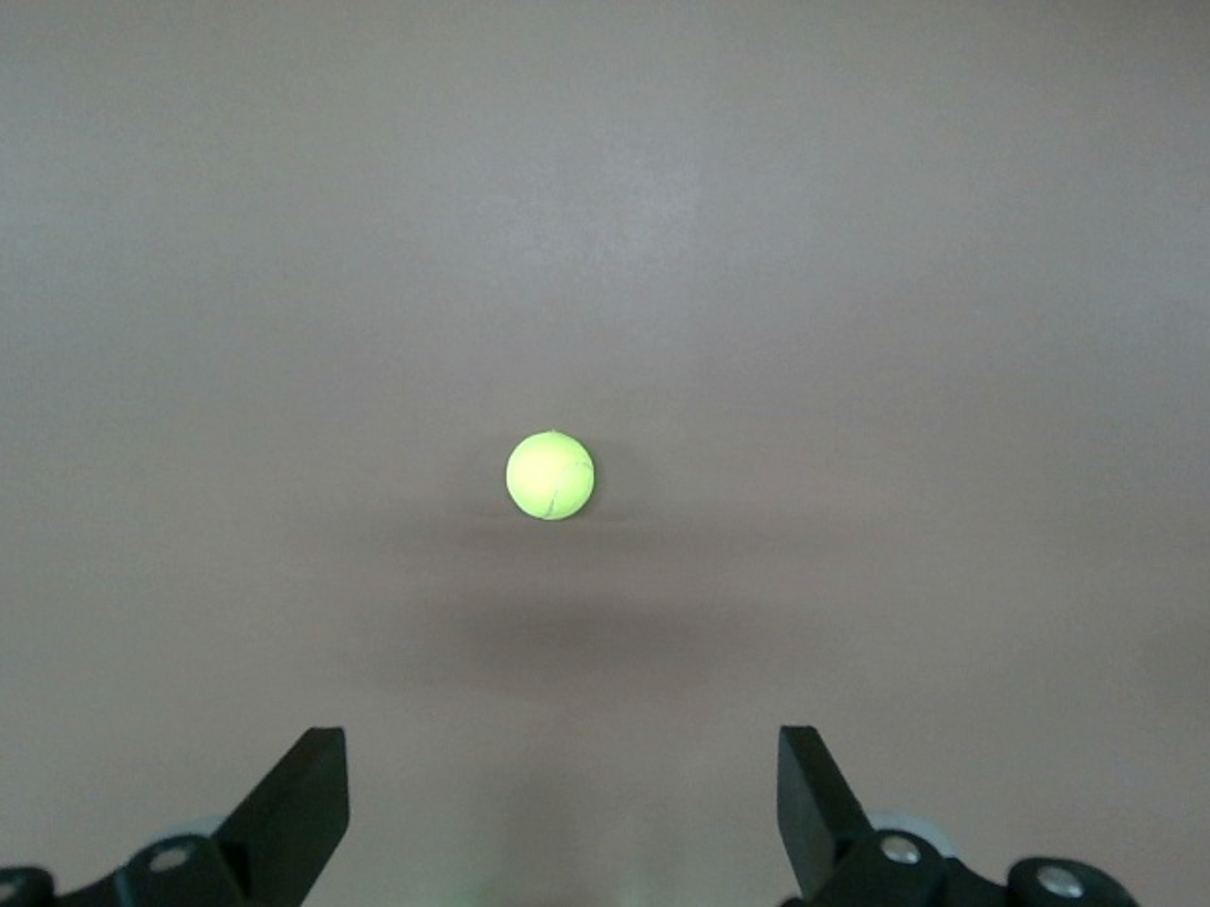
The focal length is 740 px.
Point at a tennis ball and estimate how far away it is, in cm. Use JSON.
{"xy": [551, 475], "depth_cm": 53.0}
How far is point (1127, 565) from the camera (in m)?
0.594
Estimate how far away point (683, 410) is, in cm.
57.5
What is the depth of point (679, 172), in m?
0.542
